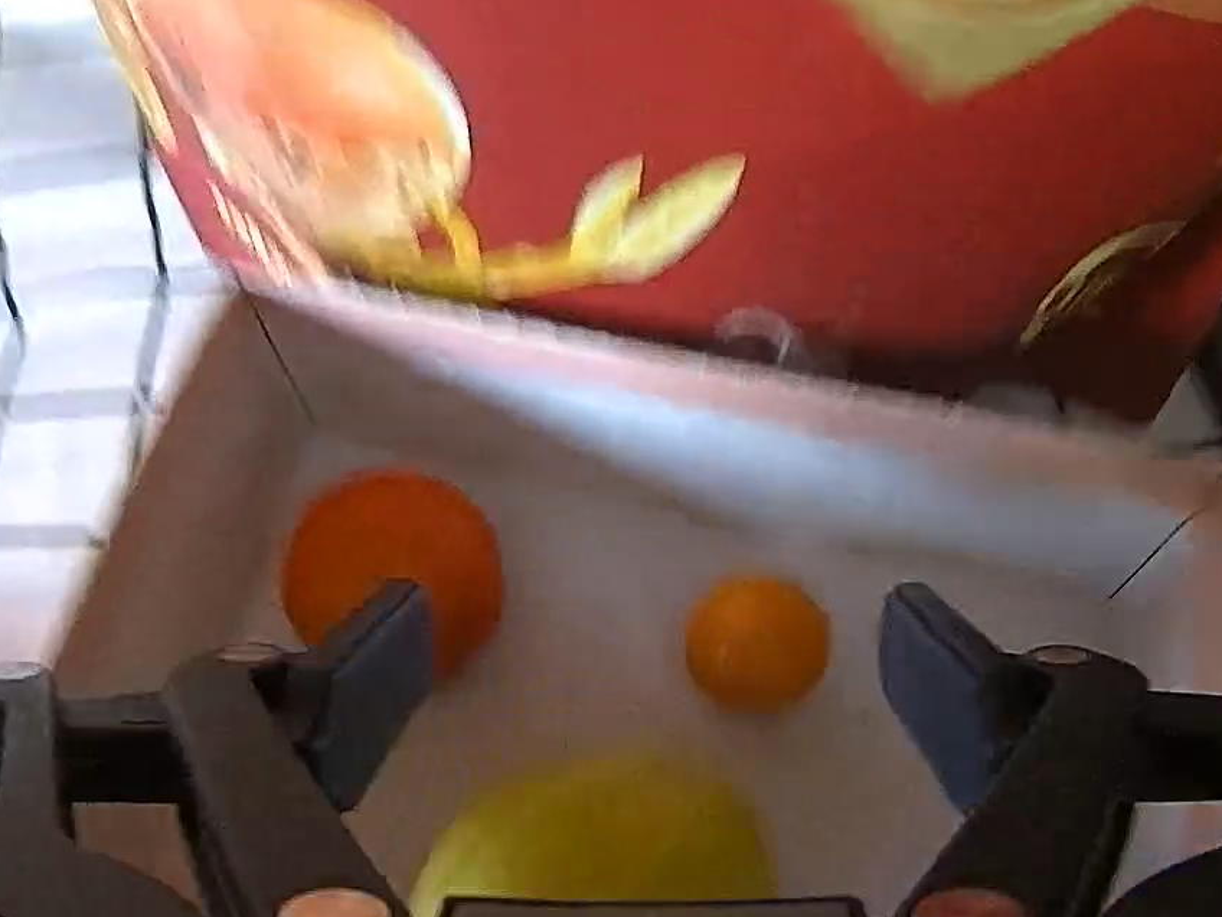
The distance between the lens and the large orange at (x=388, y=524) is 20.2 cm.
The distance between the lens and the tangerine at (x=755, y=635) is 20.5 cm.
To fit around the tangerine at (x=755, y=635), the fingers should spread 2.9 cm.
